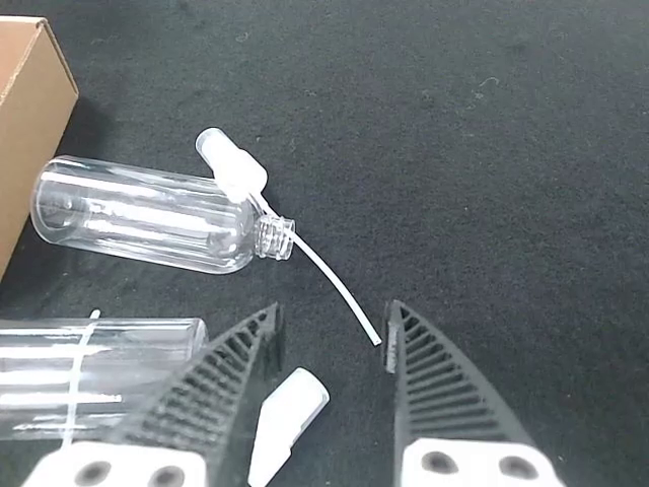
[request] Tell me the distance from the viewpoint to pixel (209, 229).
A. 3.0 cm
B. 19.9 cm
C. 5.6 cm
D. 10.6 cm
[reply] B. 19.9 cm
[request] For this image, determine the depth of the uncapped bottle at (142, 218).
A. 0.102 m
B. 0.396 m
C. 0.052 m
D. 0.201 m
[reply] D. 0.201 m
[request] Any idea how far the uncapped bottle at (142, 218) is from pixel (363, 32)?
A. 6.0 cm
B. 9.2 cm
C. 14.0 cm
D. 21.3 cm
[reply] D. 21.3 cm
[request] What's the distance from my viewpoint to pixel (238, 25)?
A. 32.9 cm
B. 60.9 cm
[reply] A. 32.9 cm
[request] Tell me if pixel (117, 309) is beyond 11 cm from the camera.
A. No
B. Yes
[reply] B. Yes
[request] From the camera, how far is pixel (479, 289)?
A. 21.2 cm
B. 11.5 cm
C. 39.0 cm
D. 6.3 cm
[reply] A. 21.2 cm
